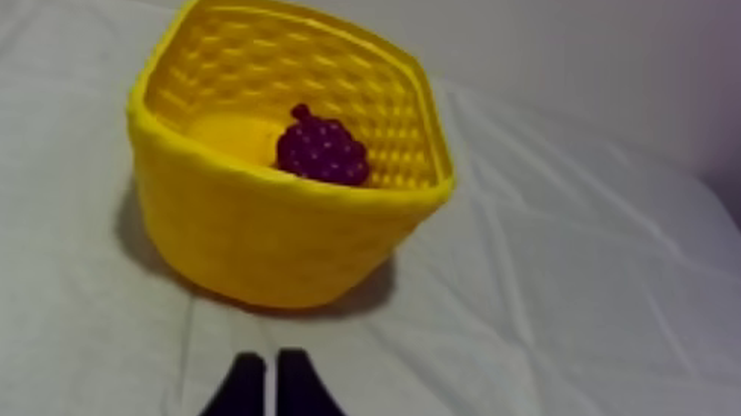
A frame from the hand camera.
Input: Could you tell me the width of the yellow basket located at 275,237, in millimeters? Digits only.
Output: 161
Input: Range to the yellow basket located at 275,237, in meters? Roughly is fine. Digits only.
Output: 0.29
